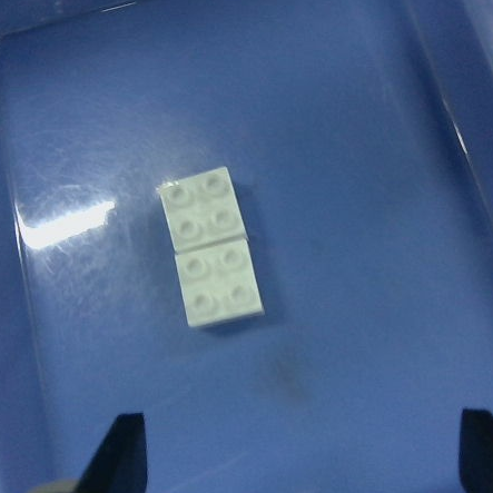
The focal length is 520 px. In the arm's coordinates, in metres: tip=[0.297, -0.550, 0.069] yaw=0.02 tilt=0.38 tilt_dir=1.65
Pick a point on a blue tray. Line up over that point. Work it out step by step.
Blue tray: at (433, 275)
Spot straight below the gripper: (294, 410)
Offset right in the image: about 0.065 m
Offset up in the image: about 0.057 m
Image right, in the arm's axes = (cos(yaw), sin(yaw)) = (cos(0.02), sin(0.02)) = (1.000, 0.020)
Image up, in the arm's axes = (-sin(yaw), cos(yaw)) = (-0.020, 1.000)
Move = offset right * image right + offset up * image up = 0.065 * (1.000, 0.020) + 0.057 * (-0.020, 1.000) = (0.064, 0.058) m
Goal = tip + move = (0.297, -0.550) + (0.064, 0.058) = (0.361, -0.492) m
Distance to move = sqrt(0.064^2 + 0.058^2) = 0.086 m
Lined up to begin with (within 0.02 m)? 0.086 >= 0.02, so no
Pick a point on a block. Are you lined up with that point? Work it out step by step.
Block: at (218, 284)
Spot straight below the gripper: (294, 410)
Offset right in the image: about -0.031 m
Offset up in the image: about 0.053 m
Image right, in the arm's axes = (cos(yaw), sin(yaw)) = (cos(0.02), sin(0.02)) = (1.000, 0.020)
Image up, in the arm's axes = (-sin(yaw), cos(yaw)) = (-0.020, 1.000)
Move = offset right * image right + offset up * image up = -0.031 * (1.000, 0.020) + 0.053 * (-0.020, 1.000) = (-0.032, 0.052) m
Goal = tip + move = (0.297, -0.550) + (-0.032, 0.052) = (0.265, -0.498) m
Distance to move = sqrt((-0.032)^2 + 0.052^2) = 0.061 m
Lined up (within 0.02 m)? 0.061 >= 0.02, so no
